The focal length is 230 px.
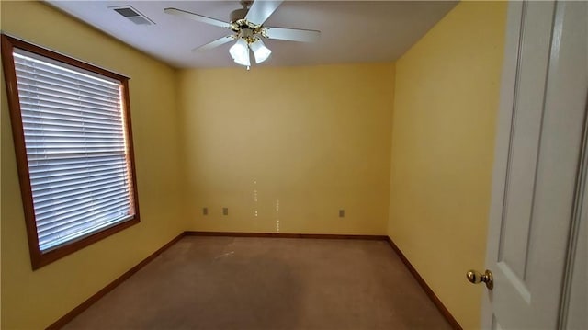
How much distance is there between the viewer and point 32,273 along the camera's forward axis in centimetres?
160

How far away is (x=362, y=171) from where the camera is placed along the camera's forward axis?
3.18 metres

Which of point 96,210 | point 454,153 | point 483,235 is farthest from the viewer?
point 96,210

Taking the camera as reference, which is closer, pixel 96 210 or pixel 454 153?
pixel 454 153

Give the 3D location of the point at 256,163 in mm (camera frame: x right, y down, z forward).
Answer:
(-532, -26, 3283)

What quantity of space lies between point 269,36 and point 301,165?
181 centimetres

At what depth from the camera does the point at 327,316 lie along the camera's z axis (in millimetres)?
1866

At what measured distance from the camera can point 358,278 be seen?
2385 mm

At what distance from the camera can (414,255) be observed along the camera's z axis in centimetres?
242

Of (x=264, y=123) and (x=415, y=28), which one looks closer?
(x=415, y=28)

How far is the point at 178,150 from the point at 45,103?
165 centimetres

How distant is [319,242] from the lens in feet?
10.6

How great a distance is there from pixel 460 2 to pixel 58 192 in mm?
3308

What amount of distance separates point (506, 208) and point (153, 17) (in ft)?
8.05

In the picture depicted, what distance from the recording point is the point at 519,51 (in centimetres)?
63

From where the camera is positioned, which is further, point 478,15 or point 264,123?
point 264,123

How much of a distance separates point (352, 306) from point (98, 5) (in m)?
3.06

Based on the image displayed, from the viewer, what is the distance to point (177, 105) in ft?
10.6

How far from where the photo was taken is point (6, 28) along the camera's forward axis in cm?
145

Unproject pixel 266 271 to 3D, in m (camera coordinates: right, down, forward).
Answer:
(-0.30, 1.16, 2.51)

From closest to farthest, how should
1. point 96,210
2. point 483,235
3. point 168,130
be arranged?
point 483,235
point 96,210
point 168,130

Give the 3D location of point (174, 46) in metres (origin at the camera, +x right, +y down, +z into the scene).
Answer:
(-1.25, -1.24, 2.40)

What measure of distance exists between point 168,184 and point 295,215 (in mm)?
1785
